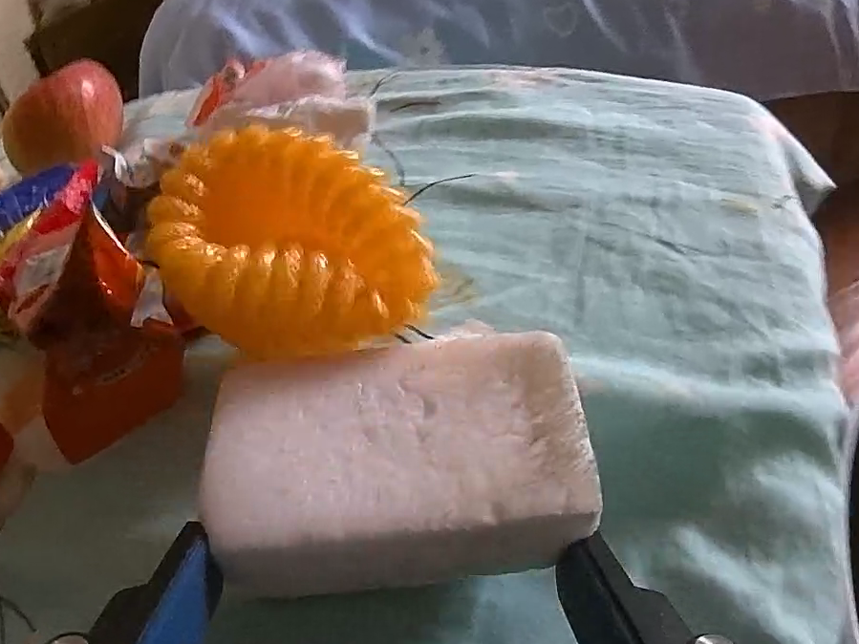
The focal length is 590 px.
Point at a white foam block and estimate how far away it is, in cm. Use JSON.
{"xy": [423, 461], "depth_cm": 11.0}
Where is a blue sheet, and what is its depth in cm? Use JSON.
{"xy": [753, 0], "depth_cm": 49.1}
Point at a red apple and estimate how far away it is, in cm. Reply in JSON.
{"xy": [68, 112], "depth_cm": 31.0}
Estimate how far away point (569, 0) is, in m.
0.46
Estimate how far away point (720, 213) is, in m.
0.20
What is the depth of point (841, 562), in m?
0.11
